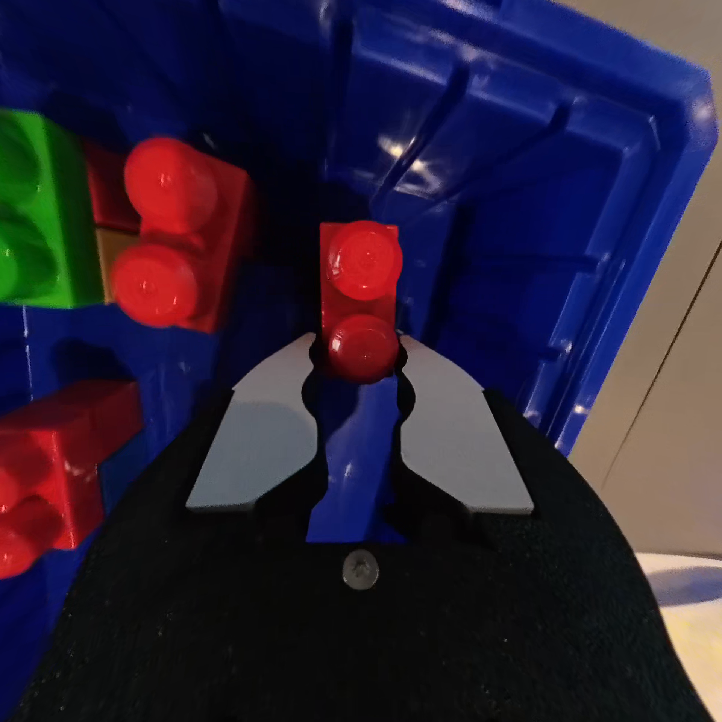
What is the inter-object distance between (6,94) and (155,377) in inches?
5.65

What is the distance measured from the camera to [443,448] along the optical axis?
0.074 metres

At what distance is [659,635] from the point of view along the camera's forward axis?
1.76 inches

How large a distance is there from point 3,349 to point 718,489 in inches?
21.15

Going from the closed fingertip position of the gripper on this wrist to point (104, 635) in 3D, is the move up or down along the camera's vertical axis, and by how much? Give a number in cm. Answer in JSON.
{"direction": "down", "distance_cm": 5.0}

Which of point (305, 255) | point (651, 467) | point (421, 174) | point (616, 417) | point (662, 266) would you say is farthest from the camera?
point (651, 467)

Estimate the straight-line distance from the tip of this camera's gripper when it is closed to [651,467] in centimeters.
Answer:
28.9

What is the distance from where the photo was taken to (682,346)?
22.3 centimetres

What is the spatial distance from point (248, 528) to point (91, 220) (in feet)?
0.455

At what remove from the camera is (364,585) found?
0.047 meters

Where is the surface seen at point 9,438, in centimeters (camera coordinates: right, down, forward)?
(-14.3, 3.2, 12.3)

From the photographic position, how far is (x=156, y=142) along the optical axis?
0.089 m

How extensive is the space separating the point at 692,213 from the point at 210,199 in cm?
28.1

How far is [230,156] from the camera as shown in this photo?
0.156m

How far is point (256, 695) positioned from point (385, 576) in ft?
0.069

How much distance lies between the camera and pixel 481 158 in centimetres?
11.6

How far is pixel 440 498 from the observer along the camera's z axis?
6.5cm

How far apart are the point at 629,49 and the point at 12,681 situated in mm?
445

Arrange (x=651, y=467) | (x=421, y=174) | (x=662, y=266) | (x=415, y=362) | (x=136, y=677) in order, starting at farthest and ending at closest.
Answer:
(x=651, y=467) > (x=662, y=266) > (x=421, y=174) > (x=415, y=362) > (x=136, y=677)

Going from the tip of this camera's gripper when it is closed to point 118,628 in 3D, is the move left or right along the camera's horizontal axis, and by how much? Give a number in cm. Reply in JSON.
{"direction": "left", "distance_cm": 3.6}

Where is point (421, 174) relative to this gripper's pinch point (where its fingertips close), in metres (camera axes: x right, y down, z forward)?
(0.030, -0.079, 0.002)

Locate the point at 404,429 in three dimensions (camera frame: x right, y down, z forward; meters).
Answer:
(0.011, 0.018, 0.079)

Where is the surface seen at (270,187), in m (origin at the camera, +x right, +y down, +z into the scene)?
(-0.048, -0.093, 0.162)

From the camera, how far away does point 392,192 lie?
169 millimetres

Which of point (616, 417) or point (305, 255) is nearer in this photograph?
point (305, 255)

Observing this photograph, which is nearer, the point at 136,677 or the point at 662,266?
the point at 136,677

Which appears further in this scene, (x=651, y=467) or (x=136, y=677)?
(x=651, y=467)
